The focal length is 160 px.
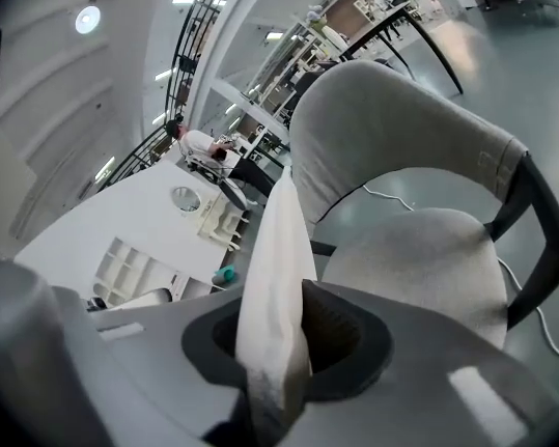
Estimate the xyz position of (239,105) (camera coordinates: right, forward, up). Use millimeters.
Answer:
(-969, 2921, 2620)

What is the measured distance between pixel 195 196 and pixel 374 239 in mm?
3281

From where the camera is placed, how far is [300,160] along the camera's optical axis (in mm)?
379

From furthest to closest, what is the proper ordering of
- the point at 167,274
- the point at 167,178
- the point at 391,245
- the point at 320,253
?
the point at 167,178 > the point at 167,274 > the point at 320,253 > the point at 391,245

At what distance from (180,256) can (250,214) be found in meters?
1.491

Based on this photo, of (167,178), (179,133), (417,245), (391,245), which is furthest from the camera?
(167,178)

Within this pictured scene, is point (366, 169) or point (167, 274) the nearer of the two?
point (366, 169)

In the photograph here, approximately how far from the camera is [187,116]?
11.227 ft

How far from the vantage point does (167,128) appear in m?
1.307

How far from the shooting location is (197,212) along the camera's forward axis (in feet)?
9.257

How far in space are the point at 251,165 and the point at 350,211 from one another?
1.230m

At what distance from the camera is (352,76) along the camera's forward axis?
0.625 ft

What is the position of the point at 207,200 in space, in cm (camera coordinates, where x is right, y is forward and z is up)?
(-143.3, 300.0, 43.2)

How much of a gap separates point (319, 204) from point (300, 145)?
0.557 feet

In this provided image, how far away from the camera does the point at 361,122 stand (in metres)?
0.253

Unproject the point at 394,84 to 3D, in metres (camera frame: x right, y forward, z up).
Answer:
(0.177, 0.149, 0.213)

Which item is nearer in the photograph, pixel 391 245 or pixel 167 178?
pixel 391 245

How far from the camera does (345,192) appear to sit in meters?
0.403

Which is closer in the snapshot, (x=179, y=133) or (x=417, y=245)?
(x=417, y=245)

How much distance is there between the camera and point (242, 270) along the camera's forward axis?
2.202m

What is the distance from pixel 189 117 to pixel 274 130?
8.273 ft

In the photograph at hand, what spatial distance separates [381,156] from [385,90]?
0.146 metres

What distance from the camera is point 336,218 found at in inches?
44.37
